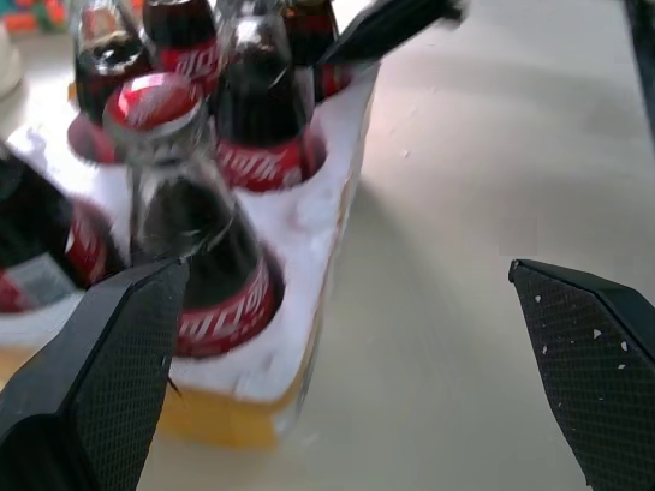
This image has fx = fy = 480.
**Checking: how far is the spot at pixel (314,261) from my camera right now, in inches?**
Roughly 7.8 inches.

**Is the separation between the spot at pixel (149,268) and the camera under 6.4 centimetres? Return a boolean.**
false

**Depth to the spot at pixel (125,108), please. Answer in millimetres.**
Approximately 121 millimetres.

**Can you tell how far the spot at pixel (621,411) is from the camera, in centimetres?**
7.0 centimetres.

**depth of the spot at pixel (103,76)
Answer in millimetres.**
About 214 millimetres from the camera.

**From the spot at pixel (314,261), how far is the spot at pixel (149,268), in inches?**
That's roughly 4.5 inches.

